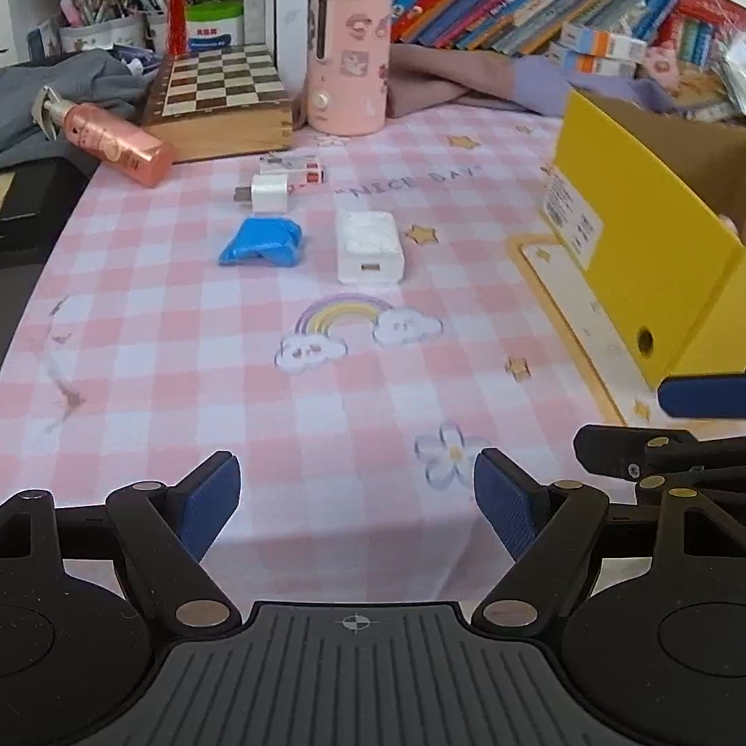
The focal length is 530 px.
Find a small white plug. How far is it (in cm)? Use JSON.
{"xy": [267, 193], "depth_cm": 39.5}
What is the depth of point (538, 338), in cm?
32.7
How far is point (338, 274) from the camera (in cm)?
34.8
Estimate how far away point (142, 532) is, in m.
0.08
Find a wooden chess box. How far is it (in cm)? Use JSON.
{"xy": [219, 101], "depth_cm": 47.1}
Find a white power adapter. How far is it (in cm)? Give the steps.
Pixel: (368, 246)
Endpoints: (336, 248), (402, 248)
Size in pixels = 402 - 336 = 66 px
True size ≈ 4.4 cm
Depth = focal length × true size / size in pixels = 530 × 4.4 / 66 = 35.3 cm
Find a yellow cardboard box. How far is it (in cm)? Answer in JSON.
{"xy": [702, 263], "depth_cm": 24.5}
